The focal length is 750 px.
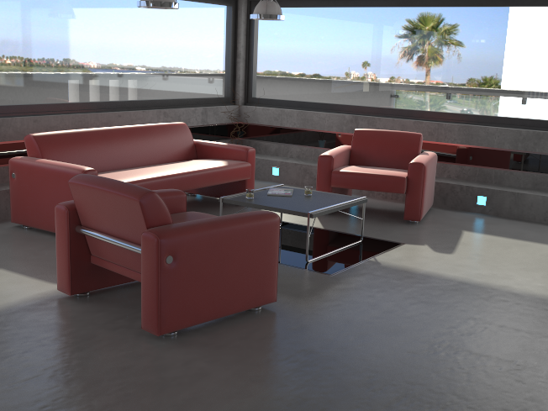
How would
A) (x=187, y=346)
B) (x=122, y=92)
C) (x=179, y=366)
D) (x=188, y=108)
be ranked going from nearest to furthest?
1. (x=179, y=366)
2. (x=187, y=346)
3. (x=122, y=92)
4. (x=188, y=108)

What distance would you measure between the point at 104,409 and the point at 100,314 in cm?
135

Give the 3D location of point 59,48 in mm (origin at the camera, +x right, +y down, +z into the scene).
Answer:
(-2361, -1725, 8247)

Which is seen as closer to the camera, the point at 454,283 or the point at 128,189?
the point at 128,189

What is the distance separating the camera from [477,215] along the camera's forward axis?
8.55 meters

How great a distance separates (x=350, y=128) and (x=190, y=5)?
265 cm

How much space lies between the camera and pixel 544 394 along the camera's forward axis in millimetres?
3922

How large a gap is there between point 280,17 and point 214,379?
17.6ft

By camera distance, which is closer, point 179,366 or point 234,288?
point 179,366

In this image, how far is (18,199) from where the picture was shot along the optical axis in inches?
275

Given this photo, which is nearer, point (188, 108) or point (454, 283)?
point (454, 283)

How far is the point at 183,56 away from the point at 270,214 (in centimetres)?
552

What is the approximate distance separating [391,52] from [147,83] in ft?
10.3

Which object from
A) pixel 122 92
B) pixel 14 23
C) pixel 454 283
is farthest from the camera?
pixel 122 92

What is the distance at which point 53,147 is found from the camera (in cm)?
714

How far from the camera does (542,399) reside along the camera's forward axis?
3861mm

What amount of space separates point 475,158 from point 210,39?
3953 millimetres

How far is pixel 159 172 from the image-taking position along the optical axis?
24.1 feet

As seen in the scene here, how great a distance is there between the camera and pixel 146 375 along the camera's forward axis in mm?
3949

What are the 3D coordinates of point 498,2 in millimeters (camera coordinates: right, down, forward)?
(2604, -2353, 8769)

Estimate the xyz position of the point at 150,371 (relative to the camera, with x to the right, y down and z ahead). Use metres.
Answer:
(-0.67, 0.90, 4.01)

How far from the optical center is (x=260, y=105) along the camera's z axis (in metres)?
10.8

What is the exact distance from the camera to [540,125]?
8.69 metres
